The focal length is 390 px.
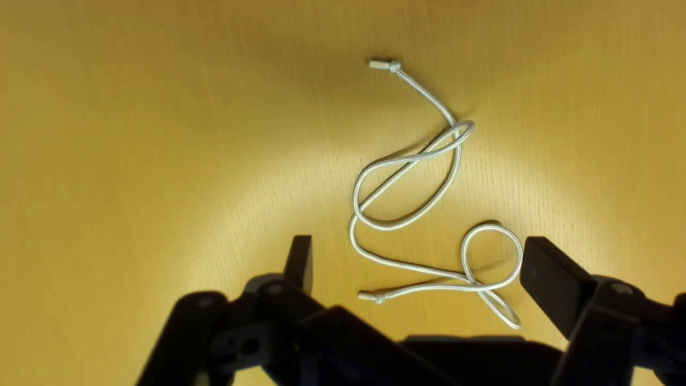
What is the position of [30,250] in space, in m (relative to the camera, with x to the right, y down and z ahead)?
(-0.353, 0.062, 0.442)

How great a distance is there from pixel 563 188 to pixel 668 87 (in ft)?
0.432

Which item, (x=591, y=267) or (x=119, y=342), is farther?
(x=119, y=342)

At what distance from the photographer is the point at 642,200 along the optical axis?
1.349ft

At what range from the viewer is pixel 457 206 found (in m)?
0.419

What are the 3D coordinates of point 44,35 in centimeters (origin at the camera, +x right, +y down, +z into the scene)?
(-28.9, -15.4, 37.9)

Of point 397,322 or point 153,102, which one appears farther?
point 397,322

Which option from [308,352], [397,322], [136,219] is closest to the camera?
[308,352]

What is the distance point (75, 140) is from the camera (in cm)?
40.8

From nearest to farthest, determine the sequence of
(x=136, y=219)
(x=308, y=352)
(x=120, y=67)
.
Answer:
(x=308, y=352) < (x=120, y=67) < (x=136, y=219)

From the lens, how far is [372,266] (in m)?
0.441

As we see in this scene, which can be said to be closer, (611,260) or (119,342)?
(611,260)

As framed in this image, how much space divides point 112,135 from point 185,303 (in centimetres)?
36.9

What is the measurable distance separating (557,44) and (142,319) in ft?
1.749

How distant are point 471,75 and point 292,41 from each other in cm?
17.5

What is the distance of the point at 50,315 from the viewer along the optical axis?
1.524 ft

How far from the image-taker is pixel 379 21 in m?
0.370

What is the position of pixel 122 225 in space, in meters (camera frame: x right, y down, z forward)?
(-0.244, 0.034, 0.432)

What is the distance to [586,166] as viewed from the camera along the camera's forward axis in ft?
1.320

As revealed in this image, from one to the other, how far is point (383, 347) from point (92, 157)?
0.431 m

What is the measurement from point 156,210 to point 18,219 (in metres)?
0.154

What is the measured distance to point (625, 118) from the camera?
388 mm

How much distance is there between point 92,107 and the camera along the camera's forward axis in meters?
0.398
